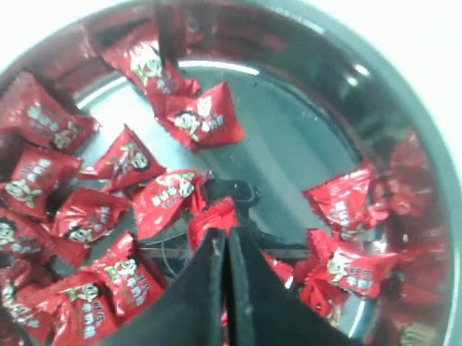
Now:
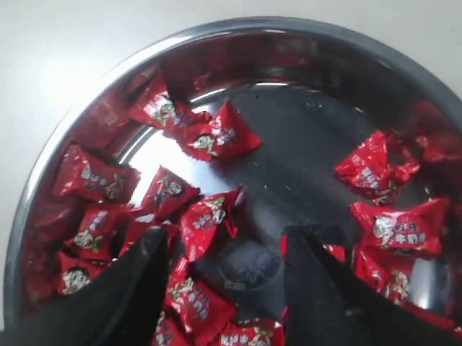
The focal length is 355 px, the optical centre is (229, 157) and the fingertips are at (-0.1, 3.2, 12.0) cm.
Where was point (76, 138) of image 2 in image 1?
[32, 64]
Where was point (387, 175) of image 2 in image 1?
[360, 218]
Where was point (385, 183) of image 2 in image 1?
[355, 225]
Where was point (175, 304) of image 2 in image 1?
[112, 285]
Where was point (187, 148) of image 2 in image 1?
[166, 121]
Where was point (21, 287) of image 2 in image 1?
out of view
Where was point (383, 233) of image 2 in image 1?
[337, 271]
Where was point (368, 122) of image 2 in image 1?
[355, 153]
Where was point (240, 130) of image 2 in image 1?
[228, 120]
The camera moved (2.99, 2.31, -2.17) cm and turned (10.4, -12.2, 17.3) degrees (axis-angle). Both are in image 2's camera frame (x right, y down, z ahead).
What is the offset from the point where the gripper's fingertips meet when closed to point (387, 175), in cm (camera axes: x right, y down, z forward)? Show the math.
Match in image 1: (360, 218)
Lens distortion: small
Without the rotation = (360, 218) rotated by (-10.4, 12.2, -17.3) degrees = (487, 236)
Disparity in x = 487 - 387 = 100 px
Pixels from centre = 487 - 229 = 258 px
Depth = (focal length × move right - pixels from centre × move ahead) / disparity = (355 × 2.99 - 258 × (-2.17)) / 100 = (1061.45 - (-559.86)) / 100 = 1621.31 / 100 = 16.2 cm
Right of the camera = (x - centre x) × depth / focal length = (387 - 229) × 16.2 / 355 = 7.2 cm
Down from the camera = (y - centre y) × depth / focal length = (175 - 157) × 16.2 / 355 = 0.8 cm
From the fingertips = (right, down, depth) - fingertips = (7.2, 0.8, 16.2) - (-0.1, 3.2, 12.0) = (7.3, -2.4, 4.2) cm
Between the fingers? no
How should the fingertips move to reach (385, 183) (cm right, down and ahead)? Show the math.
Match in image 1: (355, 225)
Lens distortion: small
Without the rotation = (355, 225) rotated by (-10.4, 12.2, -17.3) degrees = (485, 245)
Disparity in x = 485 - 385 = 100 px
Pixels from centre = 485 - 229 = 256 px
Depth = (focal length × move right - pixels from centre × move ahead) / disparity = (355 × 2.99 - 256 × (-2.17)) / 100 = (1061.45 - (-555.52)) / 100 = 1616.97 / 100 = 16.2 cm
Right of the camera = (x - centre x) × depth / focal length = (385 - 229) × 16.2 / 355 = 7.1 cm
Down from the camera = (y - centre y) × depth / focal length = (183 - 157) × 16.2 / 355 = 1.2 cm
From the fingertips = (right, down, depth) - fingertips = (7.1, 1.2, 16.2) - (-0.1, 3.2, 12.0) = (7.2, -2.0, 4.2) cm
Between the fingers? no
